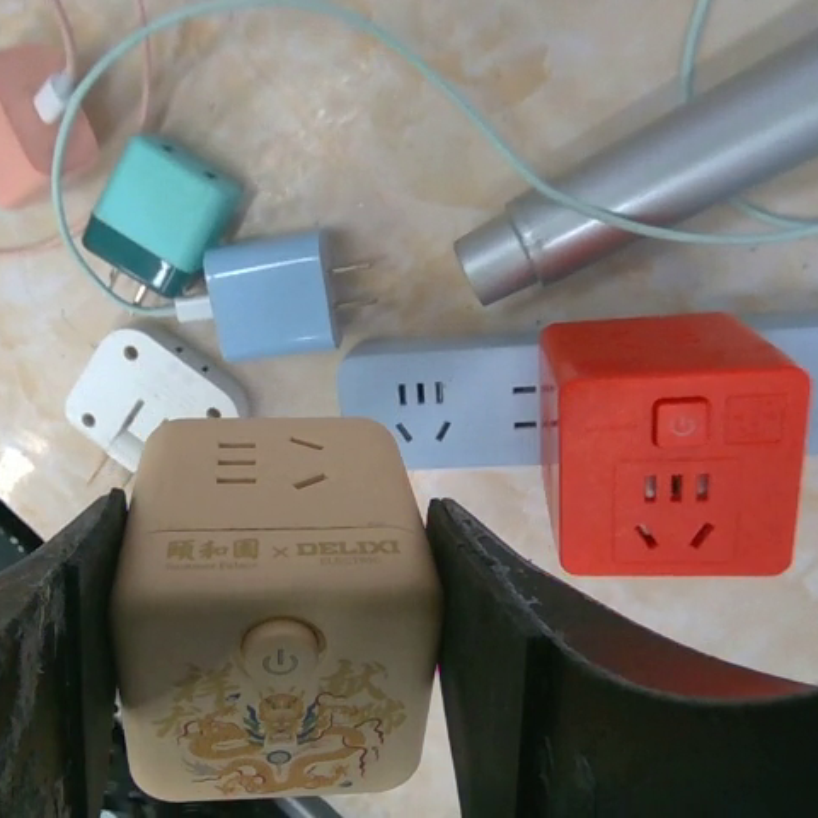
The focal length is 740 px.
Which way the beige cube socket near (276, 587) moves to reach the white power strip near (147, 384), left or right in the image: left.
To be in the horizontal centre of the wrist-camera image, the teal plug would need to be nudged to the right.
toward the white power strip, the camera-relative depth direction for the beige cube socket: farther
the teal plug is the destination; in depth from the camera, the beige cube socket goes farther
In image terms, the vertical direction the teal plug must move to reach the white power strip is down.
